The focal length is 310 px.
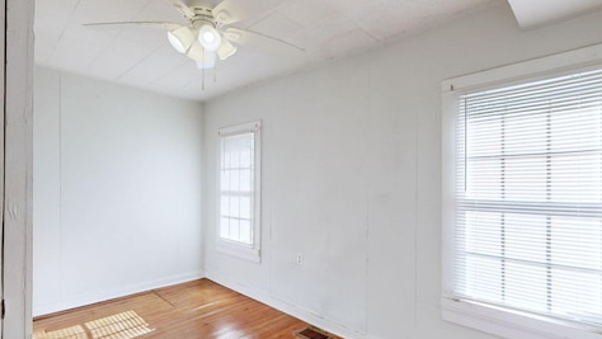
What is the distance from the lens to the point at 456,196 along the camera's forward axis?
2.16 metres

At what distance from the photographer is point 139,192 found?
13.0 ft

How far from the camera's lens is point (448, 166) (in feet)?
7.21

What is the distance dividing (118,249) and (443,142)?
147 inches

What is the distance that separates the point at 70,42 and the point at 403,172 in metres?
2.99

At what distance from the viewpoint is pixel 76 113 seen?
349cm

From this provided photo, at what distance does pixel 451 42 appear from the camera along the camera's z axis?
2.25 m

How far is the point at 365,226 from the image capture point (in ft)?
8.80

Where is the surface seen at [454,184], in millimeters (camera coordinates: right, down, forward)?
(1064, 112, 2172)

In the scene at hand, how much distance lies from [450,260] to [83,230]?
373 centimetres

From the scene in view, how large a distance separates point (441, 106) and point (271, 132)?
1889 mm

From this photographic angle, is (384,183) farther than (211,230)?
No

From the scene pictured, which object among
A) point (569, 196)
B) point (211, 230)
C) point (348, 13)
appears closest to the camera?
point (569, 196)

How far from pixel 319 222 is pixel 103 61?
8.68 ft

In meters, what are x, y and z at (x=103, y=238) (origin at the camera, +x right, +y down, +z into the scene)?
(-2.31, 0.81, 3.63)

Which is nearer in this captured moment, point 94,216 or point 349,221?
point 349,221

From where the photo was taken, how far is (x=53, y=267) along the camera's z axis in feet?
10.7

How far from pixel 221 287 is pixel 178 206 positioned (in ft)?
4.14

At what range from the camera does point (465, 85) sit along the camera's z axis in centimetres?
214

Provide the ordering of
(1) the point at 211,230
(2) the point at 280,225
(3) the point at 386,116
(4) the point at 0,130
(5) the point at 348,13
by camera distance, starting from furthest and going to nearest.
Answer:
(1) the point at 211,230 > (2) the point at 280,225 > (3) the point at 386,116 > (5) the point at 348,13 > (4) the point at 0,130

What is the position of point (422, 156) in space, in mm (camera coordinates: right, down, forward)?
(907, -88, 2344)

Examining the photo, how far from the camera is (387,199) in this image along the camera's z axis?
2535 mm

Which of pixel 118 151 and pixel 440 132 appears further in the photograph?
pixel 118 151
